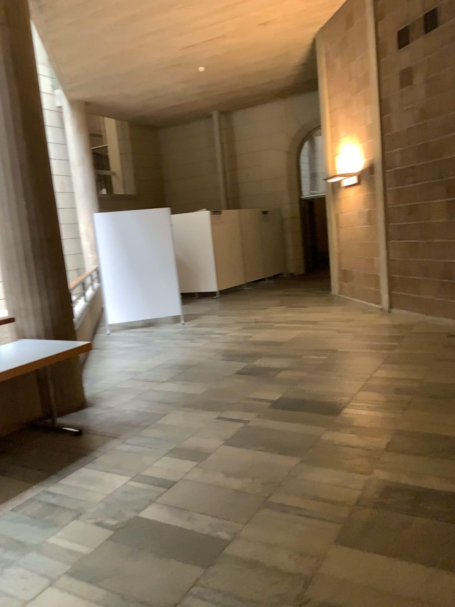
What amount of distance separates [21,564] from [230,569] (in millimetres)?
1015

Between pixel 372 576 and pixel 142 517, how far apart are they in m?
1.22

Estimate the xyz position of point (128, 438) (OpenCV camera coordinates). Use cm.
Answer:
(-75, 103, 378)

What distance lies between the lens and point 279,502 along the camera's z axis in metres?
2.74

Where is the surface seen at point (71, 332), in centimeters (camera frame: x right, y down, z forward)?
(-142, 27, 454)

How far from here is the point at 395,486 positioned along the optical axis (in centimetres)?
279

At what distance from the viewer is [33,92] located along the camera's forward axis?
4.22m

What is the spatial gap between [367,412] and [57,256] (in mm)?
2894

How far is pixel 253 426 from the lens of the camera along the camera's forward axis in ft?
12.5

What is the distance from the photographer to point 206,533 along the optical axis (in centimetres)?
252

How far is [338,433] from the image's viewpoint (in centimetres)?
354

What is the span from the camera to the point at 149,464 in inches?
131

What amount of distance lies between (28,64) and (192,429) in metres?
3.25

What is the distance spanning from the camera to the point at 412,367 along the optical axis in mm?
4676

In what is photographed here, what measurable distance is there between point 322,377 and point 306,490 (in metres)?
2.02

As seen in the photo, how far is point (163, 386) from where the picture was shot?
4.88m

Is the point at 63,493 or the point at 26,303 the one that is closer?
the point at 63,493

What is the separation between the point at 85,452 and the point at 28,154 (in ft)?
8.10

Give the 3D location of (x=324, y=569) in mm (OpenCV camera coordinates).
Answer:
(418, 1161, 2188)
